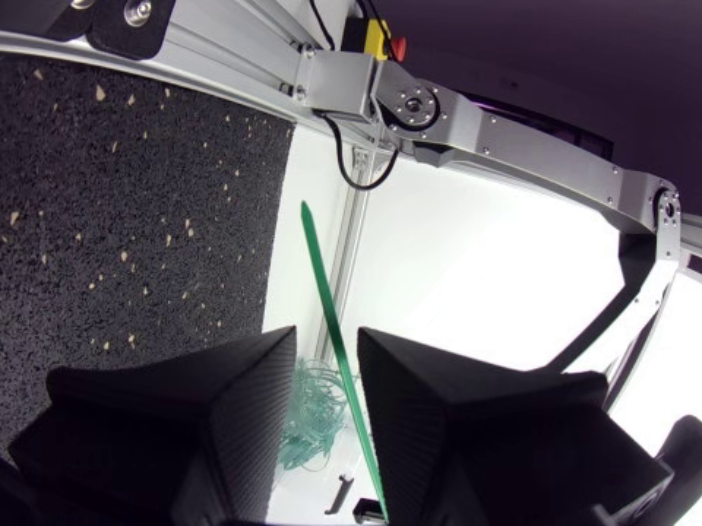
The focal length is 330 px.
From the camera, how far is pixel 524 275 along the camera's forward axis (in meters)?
0.684

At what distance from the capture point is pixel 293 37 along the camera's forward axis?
0.220 m

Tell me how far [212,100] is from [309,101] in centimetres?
10.0

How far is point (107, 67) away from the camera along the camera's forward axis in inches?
4.14

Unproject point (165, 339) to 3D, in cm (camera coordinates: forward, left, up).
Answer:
(21.4, 13.5, -5.9)

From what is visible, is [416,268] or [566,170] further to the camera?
[416,268]

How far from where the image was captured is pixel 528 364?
72.2 centimetres

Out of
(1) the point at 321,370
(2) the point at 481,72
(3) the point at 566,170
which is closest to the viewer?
(3) the point at 566,170

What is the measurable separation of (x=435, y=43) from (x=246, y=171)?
2.519 m

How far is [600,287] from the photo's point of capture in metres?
0.640

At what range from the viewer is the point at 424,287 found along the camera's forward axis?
29.19 inches

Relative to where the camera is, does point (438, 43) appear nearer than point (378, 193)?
No

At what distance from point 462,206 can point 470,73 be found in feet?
7.324

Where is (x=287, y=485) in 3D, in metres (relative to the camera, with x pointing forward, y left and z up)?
(0.634, 0.137, -0.518)

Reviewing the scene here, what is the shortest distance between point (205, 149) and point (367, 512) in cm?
32.4

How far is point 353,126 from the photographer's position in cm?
45.3

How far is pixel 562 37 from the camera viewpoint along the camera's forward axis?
130.1 centimetres

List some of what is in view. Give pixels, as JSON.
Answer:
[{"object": "tie", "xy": [323, 287]}]
